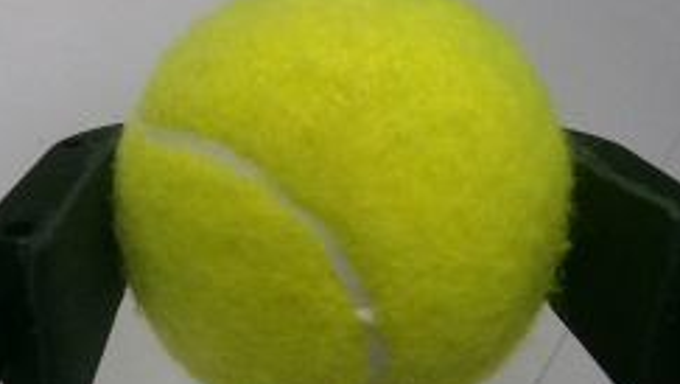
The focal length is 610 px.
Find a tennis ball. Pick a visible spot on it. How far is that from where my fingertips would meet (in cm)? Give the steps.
Where the fingertips would meet: pixel (317, 195), depth ≈ 10.8 cm
Tennis ball: pixel (342, 166), depth ≈ 7.5 cm
Forward = object depth - fingertip depth = 7.5 - 10.8 = -3.3 cm
Right of the fingertips ≈ 0.2 cm
Down from the fingertips ≈ -0.2 cm
Distance = √(forward² + right² + down²) = √((-3.3)² + 0.2² + (-0.2)²) = 3.3 cm
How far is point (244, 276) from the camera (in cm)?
8.1
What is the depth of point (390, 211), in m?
0.075
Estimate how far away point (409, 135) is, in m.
0.076
